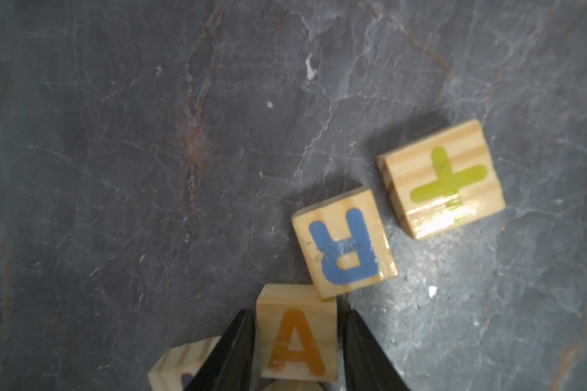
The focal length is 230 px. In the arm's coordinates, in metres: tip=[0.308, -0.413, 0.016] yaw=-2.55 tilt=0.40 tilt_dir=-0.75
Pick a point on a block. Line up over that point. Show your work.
Block: at (295, 336)
Going straight down, the gripper lands at: (296, 324)
Offset right in the image: about 0.001 m
Offset up in the image: about 0.001 m
Image right, in the arm's axes = (cos(yaw), sin(yaw)) = (cos(-2.55), sin(-2.55)) = (-0.830, -0.558)
Image up, in the arm's axes = (-sin(yaw), cos(yaw)) = (0.558, -0.830)
Move = offset right * image right + offset up * image up = 0.001 * (-0.830, -0.558) + 0.001 * (0.558, -0.830) = (0.000, -0.001) m
Target = tip + move = (0.308, -0.413) + (0.000, -0.001) = (0.308, -0.414) m
Length of the move = sqrt(0.000^2 + (-0.001)^2) = 0.001 m
Already lined up (within 0.02 m)? 0.001 < 0.02, so yes
